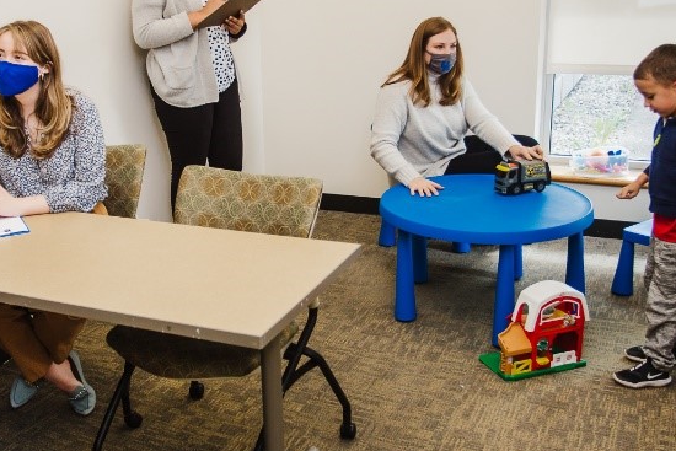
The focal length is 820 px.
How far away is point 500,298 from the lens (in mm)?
3140

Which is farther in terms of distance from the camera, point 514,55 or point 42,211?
point 514,55

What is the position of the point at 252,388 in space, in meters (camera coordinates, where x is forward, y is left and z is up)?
(2.91, 0.31, -0.58)

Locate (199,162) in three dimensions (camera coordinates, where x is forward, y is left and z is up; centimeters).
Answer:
(380, 65, 29)

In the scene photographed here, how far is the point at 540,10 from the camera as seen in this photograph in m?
4.21

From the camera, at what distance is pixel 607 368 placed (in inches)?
121

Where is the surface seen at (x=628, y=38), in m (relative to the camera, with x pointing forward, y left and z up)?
(4.19, -1.44, 0.93)

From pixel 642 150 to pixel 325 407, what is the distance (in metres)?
2.57

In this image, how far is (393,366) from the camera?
306cm

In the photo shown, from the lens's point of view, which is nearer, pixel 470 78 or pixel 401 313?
pixel 401 313

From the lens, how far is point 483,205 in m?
3.31

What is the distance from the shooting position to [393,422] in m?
2.71

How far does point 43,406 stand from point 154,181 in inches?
58.6

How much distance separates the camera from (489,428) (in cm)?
268

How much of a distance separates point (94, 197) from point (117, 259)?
1.79 feet

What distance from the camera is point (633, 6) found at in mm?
4135

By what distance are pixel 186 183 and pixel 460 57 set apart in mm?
1629

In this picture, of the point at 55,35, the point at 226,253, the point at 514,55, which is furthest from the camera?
the point at 514,55

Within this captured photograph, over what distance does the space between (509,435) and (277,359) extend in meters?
0.98

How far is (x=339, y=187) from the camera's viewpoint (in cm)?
493

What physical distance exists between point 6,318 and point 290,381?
3.19ft

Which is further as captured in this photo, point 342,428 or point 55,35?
point 55,35

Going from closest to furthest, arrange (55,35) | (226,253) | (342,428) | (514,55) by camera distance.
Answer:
(226,253) < (342,428) < (55,35) < (514,55)
